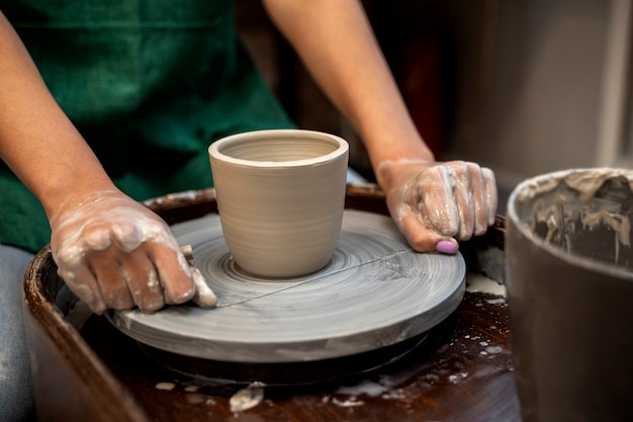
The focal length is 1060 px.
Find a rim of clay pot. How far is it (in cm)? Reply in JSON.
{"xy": [279, 137], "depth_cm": 93.7}
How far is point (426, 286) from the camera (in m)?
0.842
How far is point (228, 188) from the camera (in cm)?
85.6
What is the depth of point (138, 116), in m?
1.202
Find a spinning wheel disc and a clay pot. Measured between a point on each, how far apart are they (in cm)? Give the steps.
Spinning wheel disc: at (305, 305), depth ≈ 81.7 cm
Clay pot: at (280, 198), depth ≈ 83.9 cm
Offset across the image ≈ 8.5 cm
Depth offset = 83.9 - 81.7 = 2.2 cm
Distance = √(offset across the image² + depth offset²) = √(8.5² + 2.2²) = 8.8 cm
